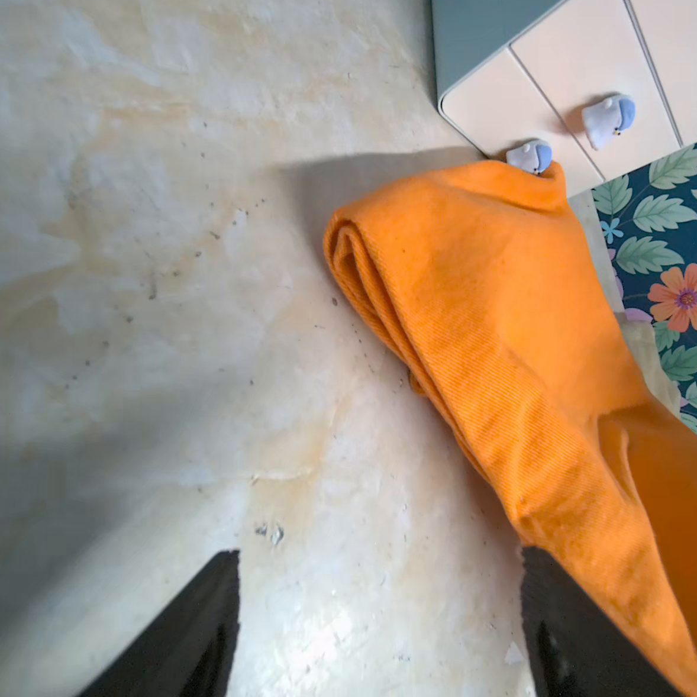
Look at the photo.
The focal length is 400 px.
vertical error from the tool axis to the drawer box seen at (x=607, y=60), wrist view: 12.2cm up.
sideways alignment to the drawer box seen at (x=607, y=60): 12.7cm right.
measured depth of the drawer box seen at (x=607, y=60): 23.3cm.
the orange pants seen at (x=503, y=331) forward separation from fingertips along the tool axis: 10.1cm.
